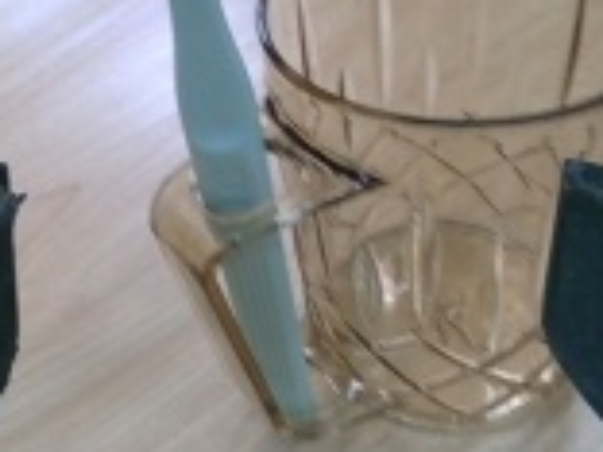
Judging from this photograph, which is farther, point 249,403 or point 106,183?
point 106,183

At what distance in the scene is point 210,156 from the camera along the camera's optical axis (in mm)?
142

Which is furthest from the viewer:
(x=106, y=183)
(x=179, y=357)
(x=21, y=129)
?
(x=21, y=129)

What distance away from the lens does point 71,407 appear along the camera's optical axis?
8.77 inches

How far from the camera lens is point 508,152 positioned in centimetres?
14.5

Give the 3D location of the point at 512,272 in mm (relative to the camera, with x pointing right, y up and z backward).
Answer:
(40, -9, -171)

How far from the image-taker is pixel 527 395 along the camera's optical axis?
8.22 inches

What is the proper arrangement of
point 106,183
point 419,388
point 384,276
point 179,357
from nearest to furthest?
point 384,276, point 419,388, point 179,357, point 106,183

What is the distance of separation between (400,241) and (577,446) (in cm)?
7.7

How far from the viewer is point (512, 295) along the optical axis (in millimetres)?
178

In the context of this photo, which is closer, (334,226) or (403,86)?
(334,226)

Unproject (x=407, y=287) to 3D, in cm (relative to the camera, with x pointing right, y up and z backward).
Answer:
(2.1, -1.2, -17.6)

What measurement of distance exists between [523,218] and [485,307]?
28 mm

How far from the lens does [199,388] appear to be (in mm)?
224

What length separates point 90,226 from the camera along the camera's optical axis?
0.271 meters

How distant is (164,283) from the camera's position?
0.251 m

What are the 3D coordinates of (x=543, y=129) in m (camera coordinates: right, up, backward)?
(0.039, 0.016, -0.141)

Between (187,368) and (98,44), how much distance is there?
0.566 ft

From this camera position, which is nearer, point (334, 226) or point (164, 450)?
point (334, 226)

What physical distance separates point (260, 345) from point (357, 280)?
0.079 feet

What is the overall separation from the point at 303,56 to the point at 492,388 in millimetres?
88

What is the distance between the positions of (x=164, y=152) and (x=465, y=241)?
0.155m

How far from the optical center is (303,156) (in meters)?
0.158
